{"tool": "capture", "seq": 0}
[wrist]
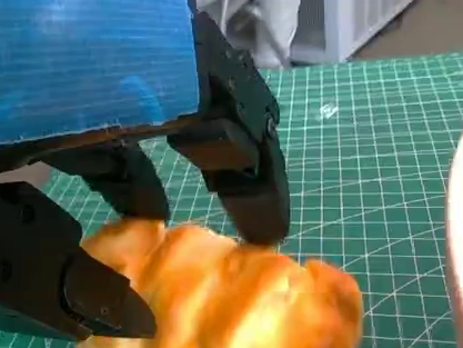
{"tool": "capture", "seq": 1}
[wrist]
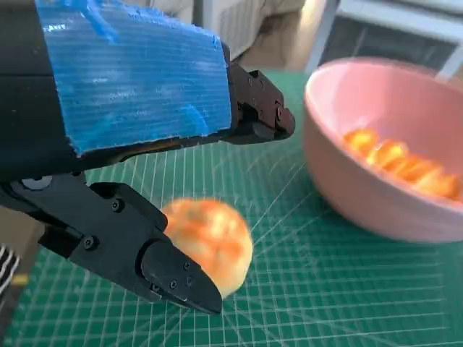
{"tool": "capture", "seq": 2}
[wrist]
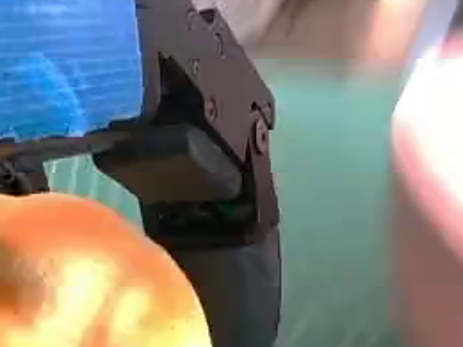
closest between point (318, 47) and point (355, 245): point (355, 245)
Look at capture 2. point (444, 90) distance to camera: 26.0 cm
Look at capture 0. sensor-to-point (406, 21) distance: 175.8 cm
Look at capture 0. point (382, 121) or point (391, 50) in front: point (382, 121)
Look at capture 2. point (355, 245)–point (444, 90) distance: 9.7 cm
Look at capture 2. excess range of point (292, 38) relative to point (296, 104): 189.5 cm
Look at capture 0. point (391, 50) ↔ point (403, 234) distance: 156.9 cm
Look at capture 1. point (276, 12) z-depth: 238.8 cm
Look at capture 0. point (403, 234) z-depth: 20.3 cm
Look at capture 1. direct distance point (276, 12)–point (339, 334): 267.5 cm
